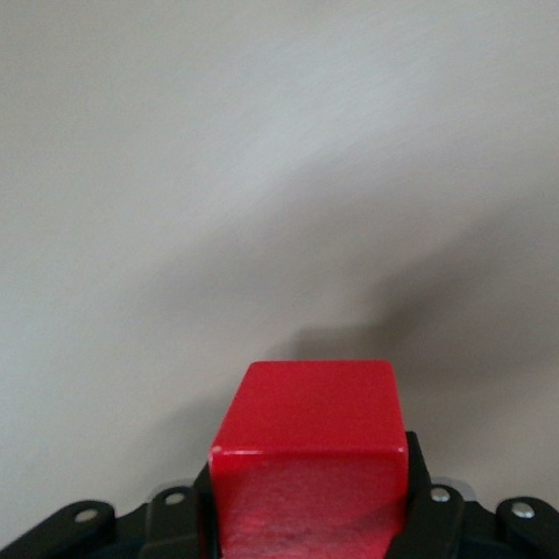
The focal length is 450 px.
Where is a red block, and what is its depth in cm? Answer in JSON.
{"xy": [309, 454], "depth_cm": 11.0}
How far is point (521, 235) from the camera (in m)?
0.187
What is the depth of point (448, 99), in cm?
17.6
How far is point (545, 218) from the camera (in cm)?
18.6
